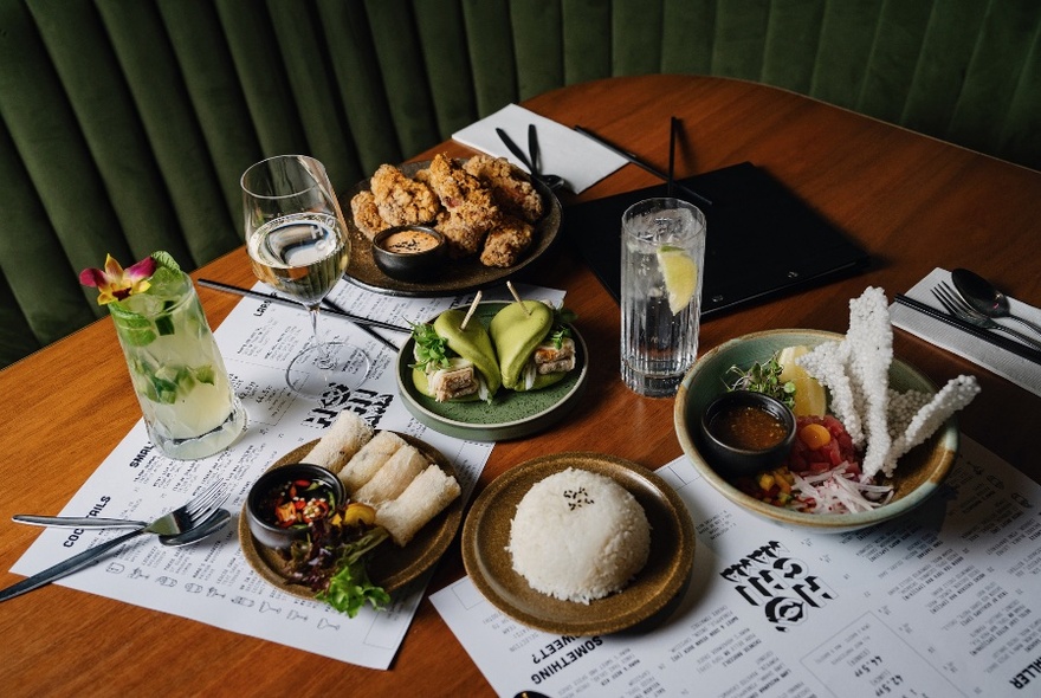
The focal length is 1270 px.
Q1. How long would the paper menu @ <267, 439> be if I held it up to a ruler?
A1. 39.8 cm.

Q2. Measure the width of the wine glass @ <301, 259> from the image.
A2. 7.8 cm.

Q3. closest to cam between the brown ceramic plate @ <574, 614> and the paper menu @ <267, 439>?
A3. The brown ceramic plate.

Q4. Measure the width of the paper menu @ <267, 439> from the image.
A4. 25.9 cm.

